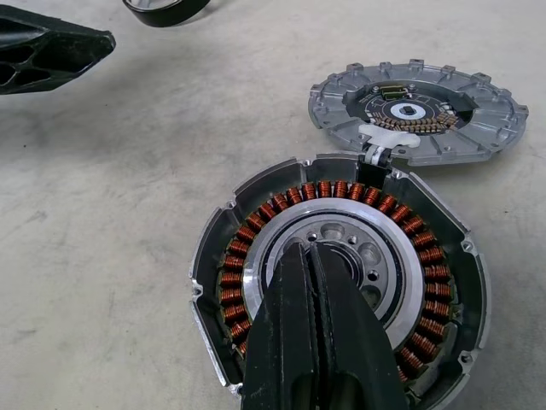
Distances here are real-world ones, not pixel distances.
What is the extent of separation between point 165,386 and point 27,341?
0.065 metres

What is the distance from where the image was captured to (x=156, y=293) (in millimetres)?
139

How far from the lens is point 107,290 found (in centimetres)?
14.3

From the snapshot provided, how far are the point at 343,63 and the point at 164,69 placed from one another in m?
0.120

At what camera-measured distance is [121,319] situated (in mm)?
135

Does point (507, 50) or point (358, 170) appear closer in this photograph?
point (358, 170)

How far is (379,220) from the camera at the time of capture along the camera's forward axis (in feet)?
0.379

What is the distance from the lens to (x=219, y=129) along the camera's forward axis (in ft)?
0.614

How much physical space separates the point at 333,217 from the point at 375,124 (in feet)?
0.185

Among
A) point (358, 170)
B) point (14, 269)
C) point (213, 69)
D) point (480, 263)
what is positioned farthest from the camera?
point (213, 69)

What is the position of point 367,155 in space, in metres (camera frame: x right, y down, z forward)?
(0.036, -0.018, 0.126)

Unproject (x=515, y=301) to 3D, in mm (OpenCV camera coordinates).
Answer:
(84, 33, 115)

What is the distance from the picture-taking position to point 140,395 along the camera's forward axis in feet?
0.389

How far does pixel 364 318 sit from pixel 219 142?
0.136 m

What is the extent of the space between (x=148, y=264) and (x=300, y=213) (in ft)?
0.240

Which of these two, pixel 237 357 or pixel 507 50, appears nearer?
pixel 237 357

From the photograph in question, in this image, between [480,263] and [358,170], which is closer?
[480,263]

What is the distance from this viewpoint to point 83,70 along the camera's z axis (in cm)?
13.3

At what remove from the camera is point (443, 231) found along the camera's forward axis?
11.2 centimetres

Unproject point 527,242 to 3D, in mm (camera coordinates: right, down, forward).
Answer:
(96, 14, 125)

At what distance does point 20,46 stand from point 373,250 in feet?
0.463

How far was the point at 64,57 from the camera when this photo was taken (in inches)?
4.95

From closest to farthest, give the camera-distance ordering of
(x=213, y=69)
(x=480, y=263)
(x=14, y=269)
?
(x=480, y=263)
(x=14, y=269)
(x=213, y=69)
